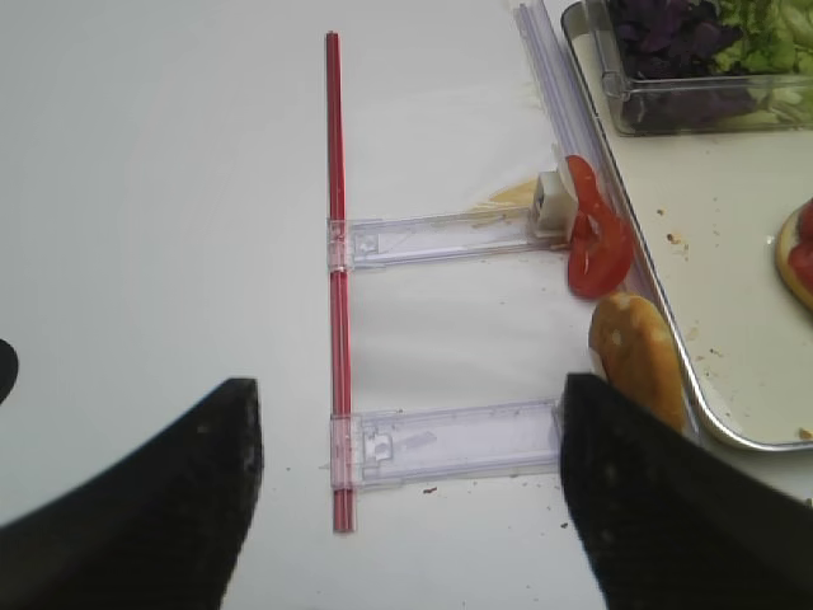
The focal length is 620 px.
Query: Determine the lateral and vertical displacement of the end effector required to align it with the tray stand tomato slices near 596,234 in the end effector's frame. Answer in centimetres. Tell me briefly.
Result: It's 11.5 cm right and 4.4 cm down.
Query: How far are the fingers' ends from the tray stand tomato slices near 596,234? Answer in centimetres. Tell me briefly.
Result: About 28.4 cm straight-line.
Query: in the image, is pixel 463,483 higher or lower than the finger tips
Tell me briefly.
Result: In the image, pixel 463,483 appears lower than the finger tips.
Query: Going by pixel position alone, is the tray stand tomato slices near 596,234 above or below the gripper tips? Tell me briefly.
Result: In the shot, the tray stand tomato slices near 596,234 is above the gripper tips.
